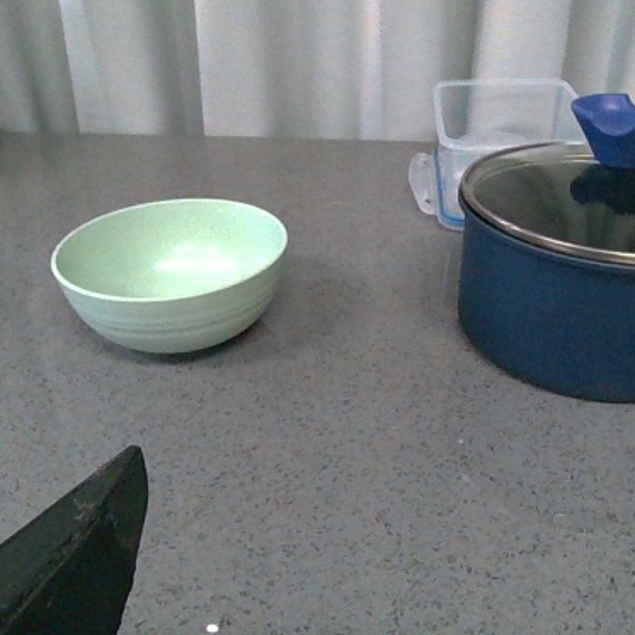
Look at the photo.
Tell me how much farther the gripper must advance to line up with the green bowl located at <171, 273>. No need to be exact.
Roughly 33 centimeters.

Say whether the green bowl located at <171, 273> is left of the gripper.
Yes

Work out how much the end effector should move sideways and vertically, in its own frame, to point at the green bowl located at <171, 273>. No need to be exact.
Left: 13 centimeters / down: 13 centimeters.

